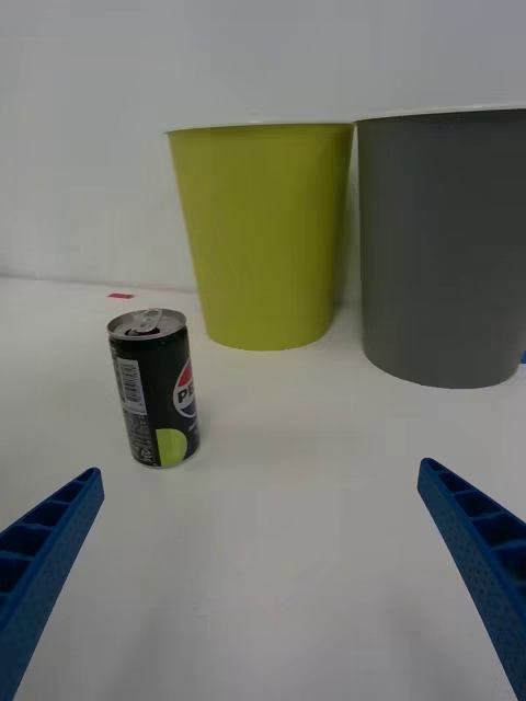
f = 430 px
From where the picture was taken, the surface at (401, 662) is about 188mm away.
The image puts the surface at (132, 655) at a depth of 194mm.
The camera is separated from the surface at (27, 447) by 339mm.
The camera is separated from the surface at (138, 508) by 276mm.
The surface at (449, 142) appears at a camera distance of 301mm.
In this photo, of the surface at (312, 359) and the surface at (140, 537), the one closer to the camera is the surface at (140, 537).
